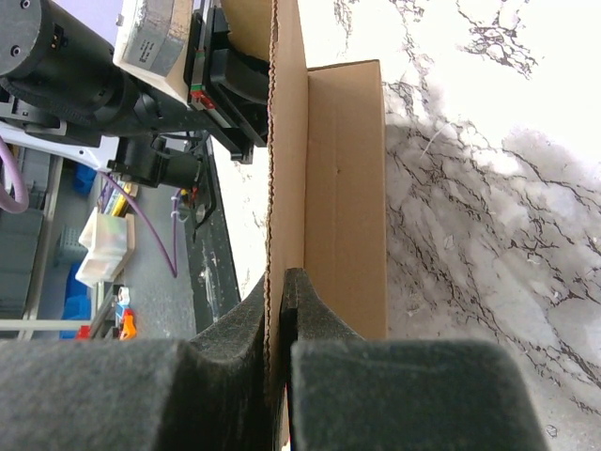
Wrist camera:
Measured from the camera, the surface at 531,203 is 0.222 metres away.
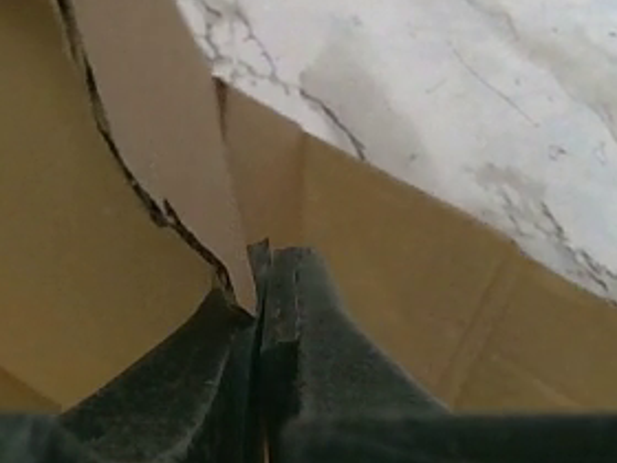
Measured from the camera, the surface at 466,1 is 0.270 metres away.
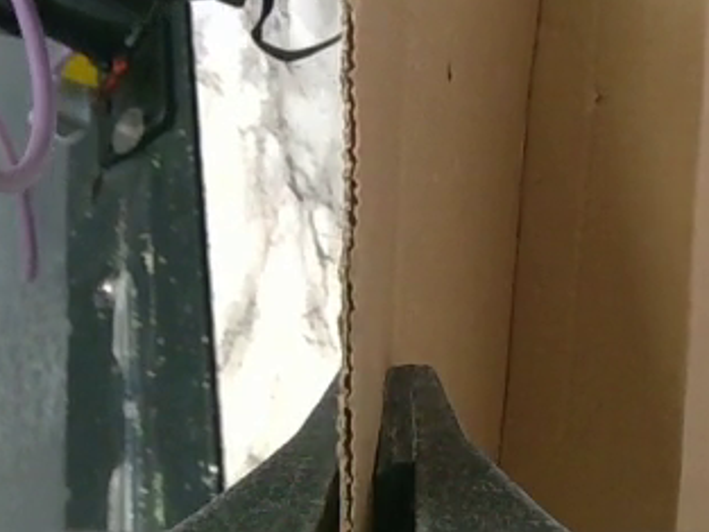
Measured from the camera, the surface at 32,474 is 0.543 metres away.
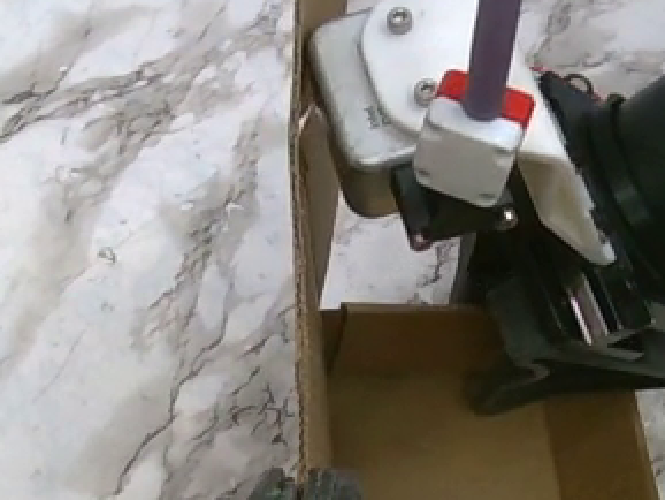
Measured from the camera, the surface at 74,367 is 0.345 metres away.
